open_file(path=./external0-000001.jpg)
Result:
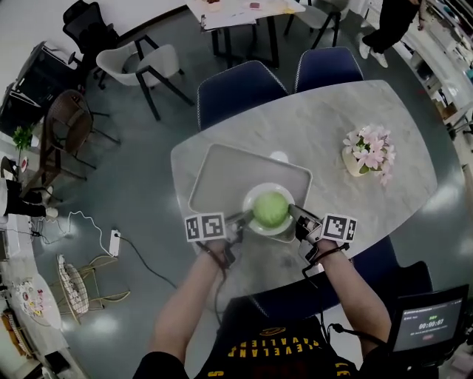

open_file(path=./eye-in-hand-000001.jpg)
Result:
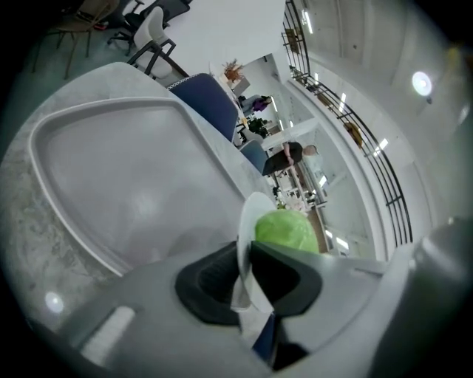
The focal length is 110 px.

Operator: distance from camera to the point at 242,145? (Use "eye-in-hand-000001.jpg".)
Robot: That's 67.0 centimetres.
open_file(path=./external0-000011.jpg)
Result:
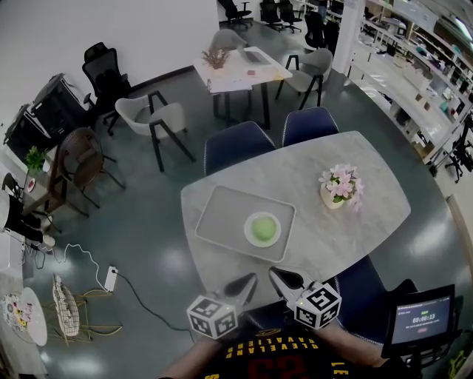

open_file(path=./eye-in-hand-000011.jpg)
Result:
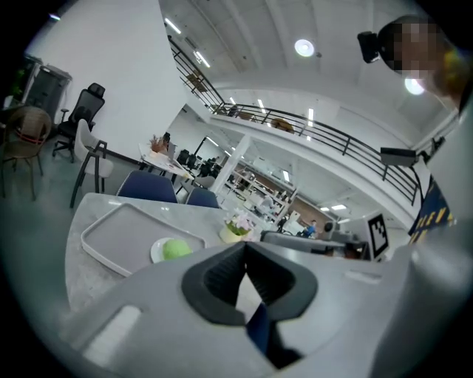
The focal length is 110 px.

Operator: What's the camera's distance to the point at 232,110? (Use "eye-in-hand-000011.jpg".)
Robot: Its depth is about 420.0 centimetres.
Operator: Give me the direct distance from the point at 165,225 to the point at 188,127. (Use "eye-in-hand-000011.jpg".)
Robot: Straight line: 564.9 centimetres.
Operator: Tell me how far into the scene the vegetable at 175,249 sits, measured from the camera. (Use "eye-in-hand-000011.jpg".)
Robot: Roughly 27.7 centimetres from the viewpoint.
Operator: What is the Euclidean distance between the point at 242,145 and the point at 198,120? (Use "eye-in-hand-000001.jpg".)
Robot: Estimated: 39.4 centimetres.
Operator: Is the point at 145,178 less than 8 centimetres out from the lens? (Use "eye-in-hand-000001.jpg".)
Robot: no
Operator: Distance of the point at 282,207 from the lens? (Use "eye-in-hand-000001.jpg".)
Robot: The point at 282,207 sits about 46.2 centimetres away.
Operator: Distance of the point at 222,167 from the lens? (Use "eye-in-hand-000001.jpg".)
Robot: Roughly 27.9 centimetres.
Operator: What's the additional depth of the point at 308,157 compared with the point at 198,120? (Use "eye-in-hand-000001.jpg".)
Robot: Depth difference is 215.3 centimetres.
